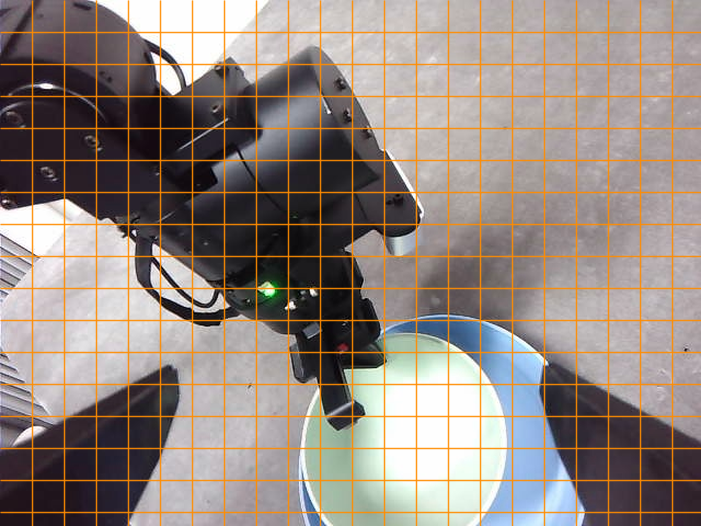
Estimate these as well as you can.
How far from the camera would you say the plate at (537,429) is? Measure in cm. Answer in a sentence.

Looking through the camera, the plate at (537,429) is about 33.5 centimeters away.

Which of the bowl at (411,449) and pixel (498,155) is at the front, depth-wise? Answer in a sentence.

Depth-wise, of the bowl at (411,449) and pixel (498,155), the nearer is the bowl at (411,449).

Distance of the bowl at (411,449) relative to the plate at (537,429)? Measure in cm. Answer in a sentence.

Measured in 3D, the distance from the plate at (537,429) to the bowl at (411,449) is 8.6 centimeters.

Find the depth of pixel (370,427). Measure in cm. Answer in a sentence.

Seen from the camera, pixel (370,427) lies at a depth of 35.9 centimeters.

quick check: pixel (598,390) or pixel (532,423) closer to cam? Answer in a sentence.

Comparing pixel (598,390) and pixel (532,423), the smaller distance from the camera belongs to pixel (598,390).

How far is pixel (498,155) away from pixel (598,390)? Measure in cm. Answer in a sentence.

Measured point to point, pixel (498,155) and pixel (598,390) are 40.4 centimeters apart.

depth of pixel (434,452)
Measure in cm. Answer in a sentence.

From the look of it, pixel (434,452) is 33.8 centimeters from the camera.

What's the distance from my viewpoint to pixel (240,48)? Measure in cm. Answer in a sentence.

Seen from the camera, pixel (240,48) lies at a depth of 84.0 centimeters.

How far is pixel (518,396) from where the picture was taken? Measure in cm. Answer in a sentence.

Pixel (518,396) lies at roughly 34.5 centimeters from the camera.

